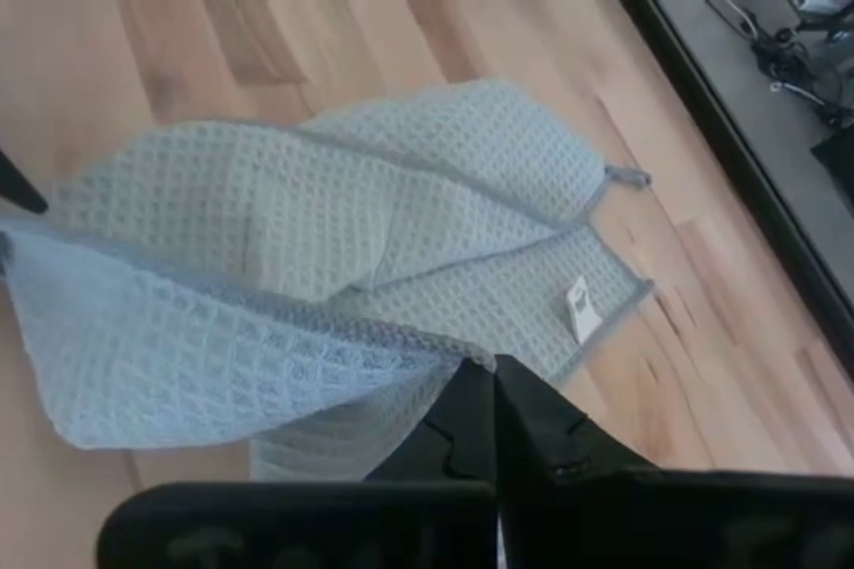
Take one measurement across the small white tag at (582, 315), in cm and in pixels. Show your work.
True span ≈ 3.0 cm
Opposite edges: (570, 286), (591, 334)
Span in pixels = √((591 − 570)² + (334 − 286)²) = 52 px
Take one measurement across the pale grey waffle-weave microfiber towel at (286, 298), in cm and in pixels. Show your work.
True span ≈ 29.8 cm
Opposite edges: (23, 336), (611, 252)
Span in pixels = √((611 − 23)² + (336 − 252)²) = 594 px
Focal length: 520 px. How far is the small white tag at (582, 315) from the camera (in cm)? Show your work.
Distance = focal length × true span / span in pixels = 520 × 3.0 / 52 = 30.0 cm
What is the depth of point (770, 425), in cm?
32.6
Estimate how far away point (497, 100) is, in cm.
30.0
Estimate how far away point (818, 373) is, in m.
0.365
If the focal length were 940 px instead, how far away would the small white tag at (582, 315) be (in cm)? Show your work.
Distance = focal length × true span / span in pixels = 940 × 3.0 / 52 = 54.2 cm
